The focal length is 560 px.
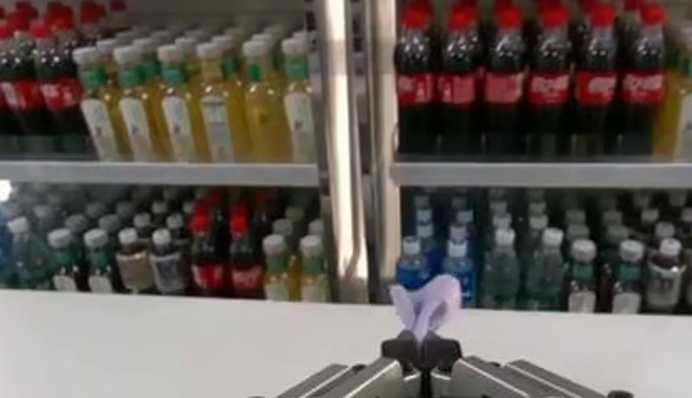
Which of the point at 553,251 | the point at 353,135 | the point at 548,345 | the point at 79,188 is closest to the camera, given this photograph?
the point at 548,345

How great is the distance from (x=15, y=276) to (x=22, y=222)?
12.5 cm

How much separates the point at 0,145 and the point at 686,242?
1240 mm

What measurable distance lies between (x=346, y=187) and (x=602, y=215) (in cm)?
51.9

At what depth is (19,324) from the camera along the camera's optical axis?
0.44 metres

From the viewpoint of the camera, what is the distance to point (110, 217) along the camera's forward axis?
1176 mm

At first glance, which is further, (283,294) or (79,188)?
(79,188)

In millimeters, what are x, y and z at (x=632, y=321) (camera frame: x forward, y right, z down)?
(373, 204, 87)

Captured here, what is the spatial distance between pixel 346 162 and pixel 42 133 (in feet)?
1.96

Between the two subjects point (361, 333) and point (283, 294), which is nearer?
point (361, 333)

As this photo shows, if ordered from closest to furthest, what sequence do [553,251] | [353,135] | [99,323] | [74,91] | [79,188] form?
[99,323], [353,135], [553,251], [74,91], [79,188]

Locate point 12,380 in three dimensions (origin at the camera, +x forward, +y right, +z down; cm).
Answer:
(37.8, -21.5, 11.8)

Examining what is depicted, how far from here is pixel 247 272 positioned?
1.05 metres

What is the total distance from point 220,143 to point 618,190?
2.576 ft

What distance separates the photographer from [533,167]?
86.2 cm

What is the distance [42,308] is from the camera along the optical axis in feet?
1.49

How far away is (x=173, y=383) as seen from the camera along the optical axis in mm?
360

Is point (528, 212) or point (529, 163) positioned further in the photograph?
point (528, 212)

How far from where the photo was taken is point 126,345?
1.313 feet

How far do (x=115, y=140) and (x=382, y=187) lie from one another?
1.576 ft

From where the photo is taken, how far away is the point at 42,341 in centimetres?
41.4

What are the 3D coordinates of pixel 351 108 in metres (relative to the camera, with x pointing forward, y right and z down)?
(0.805, 0.011, -0.128)

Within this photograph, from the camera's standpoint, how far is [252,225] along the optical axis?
1.06 metres
